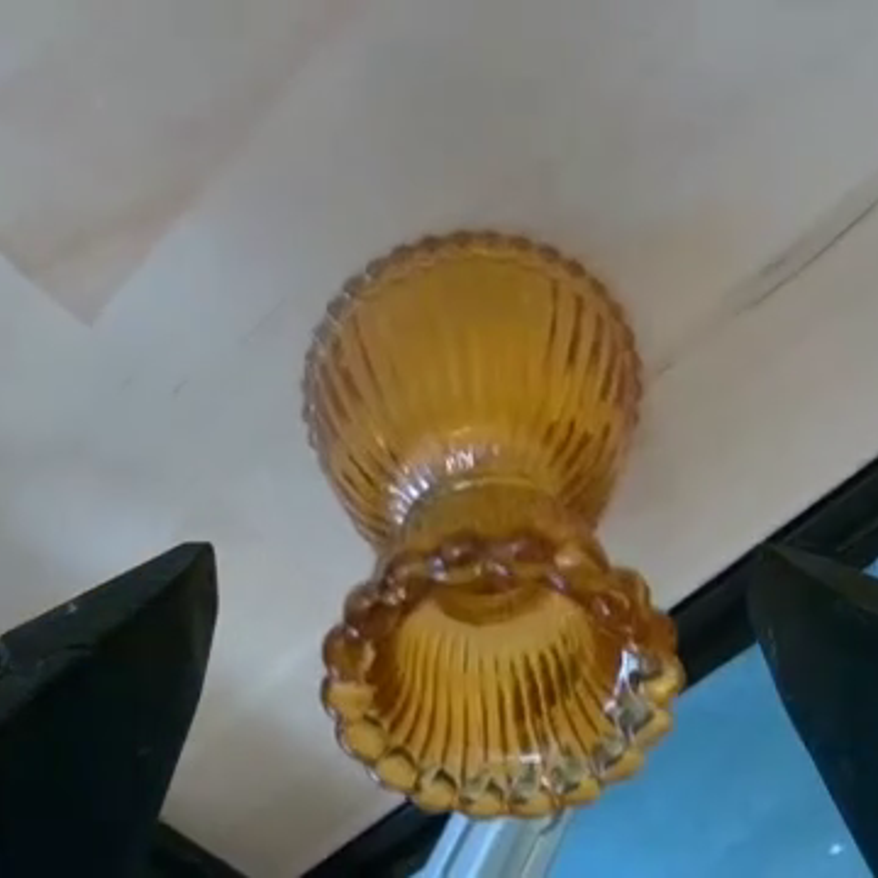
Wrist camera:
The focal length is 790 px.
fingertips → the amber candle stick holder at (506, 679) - 0.016 m
